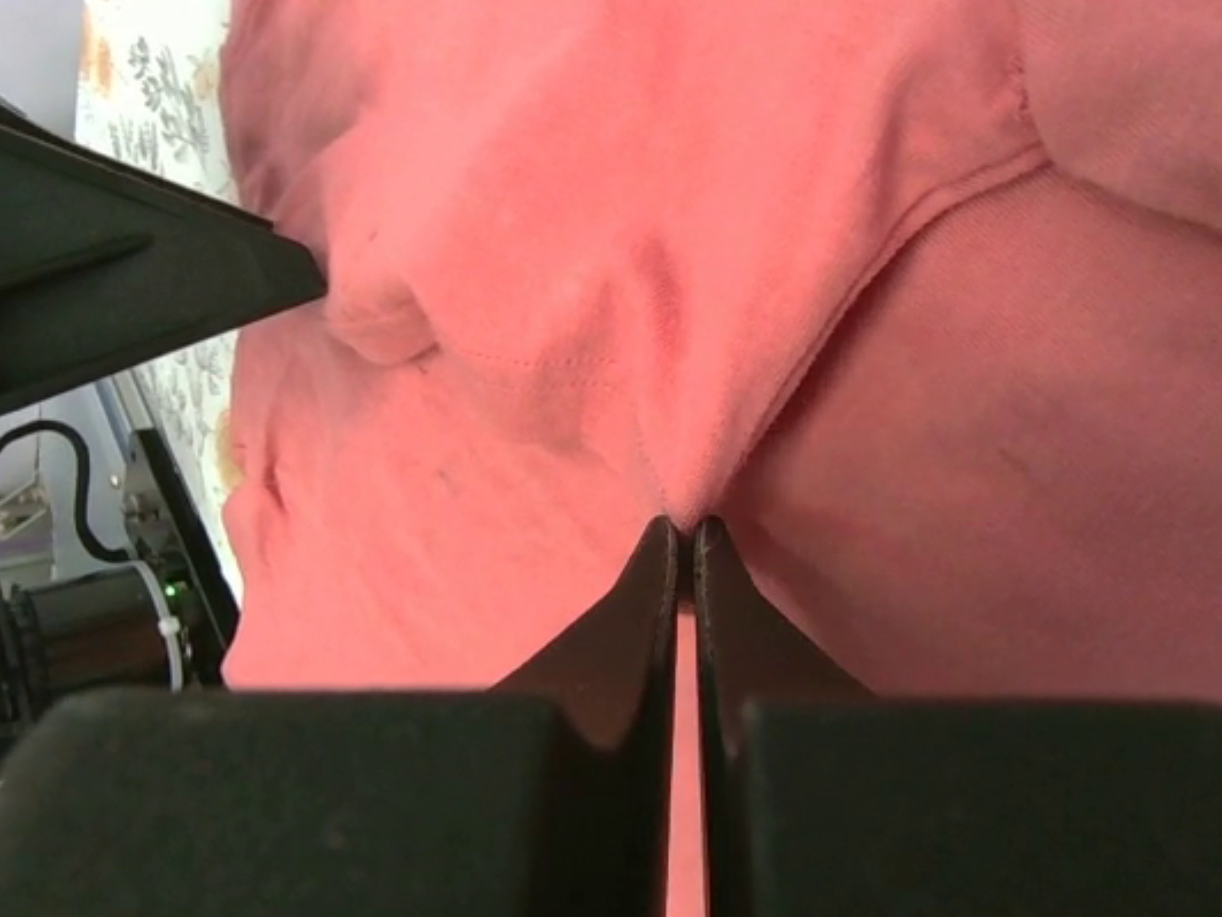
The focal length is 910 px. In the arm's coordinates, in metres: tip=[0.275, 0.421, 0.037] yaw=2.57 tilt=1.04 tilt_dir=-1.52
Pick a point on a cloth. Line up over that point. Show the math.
Cloth: pixel (942, 226)
Spot straight below the gripper: (757, 522)
Offset right in the image ≈ 0.037 m
Offset up in the image ≈ 0.048 m
Image right, in the arm's axes = (cos(yaw), sin(yaw)) = (cos(2.57), sin(2.57)) = (-0.841, 0.541)
Image up, in the arm's axes = (-sin(yaw), cos(yaw)) = (-0.541, -0.841)
Move = offset right × image right + offset up × image up = 0.037 × (-0.841, 0.541) + 0.048 × (-0.541, -0.841) = (-0.057, -0.020) m
New position = tip + move = (0.275, 0.421) + (-0.057, -0.020) = (0.218, 0.401) m
Distance to move = √((-0.057)² + (-0.020)²) = 0.060 m
Lined up to begin with (within 0.02 m)? 0.060 ≥ 0.02, so no
